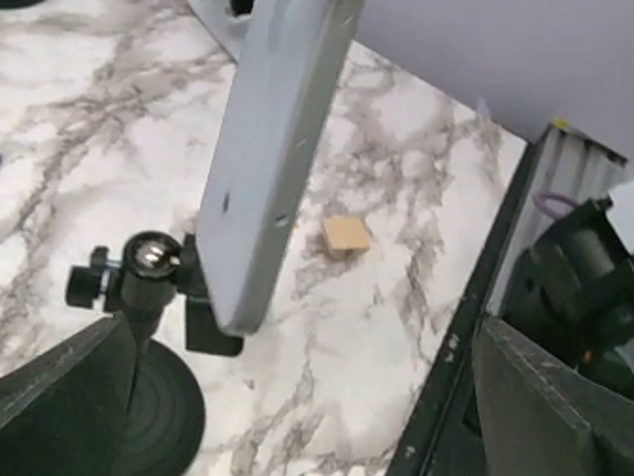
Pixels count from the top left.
Find the difference in distance from the camera, the spot at pixel [444, 186] versus the spot at pixel [346, 291]. No need to be exact. Reply in plain English.
The spot at pixel [444, 186] is more remote from the camera than the spot at pixel [346, 291] by 11 cm.
Could you figure out which of the spot at pixel [106, 116] and the spot at pixel [229, 320] is farther away? Reply in plain English.
Out of the spot at pixel [106, 116] and the spot at pixel [229, 320], the one further from the camera is the spot at pixel [106, 116].
How far away from the viewer does the spot at pixel [216, 121] sit? No need to be exact. Reply in plain English.
By my estimate, the spot at pixel [216, 121] is 64 cm from the camera.
